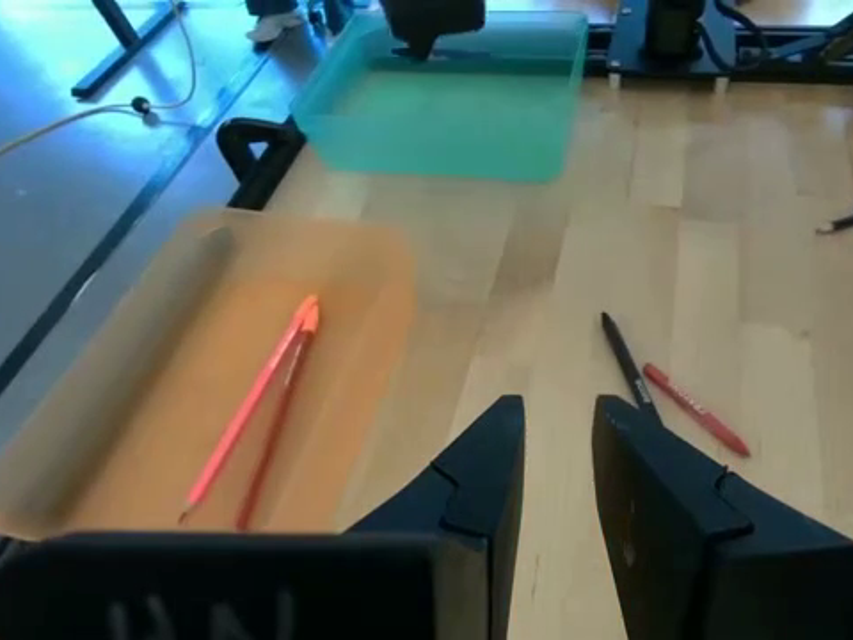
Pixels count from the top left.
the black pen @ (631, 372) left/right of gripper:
right
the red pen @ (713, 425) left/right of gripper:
right
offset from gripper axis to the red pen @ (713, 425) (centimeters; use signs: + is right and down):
[12.1, 13.2]
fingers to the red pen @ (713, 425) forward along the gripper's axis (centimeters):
23.0
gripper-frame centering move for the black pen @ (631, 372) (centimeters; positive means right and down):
[7.4, 11.0]
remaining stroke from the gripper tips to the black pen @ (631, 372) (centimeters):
26.6
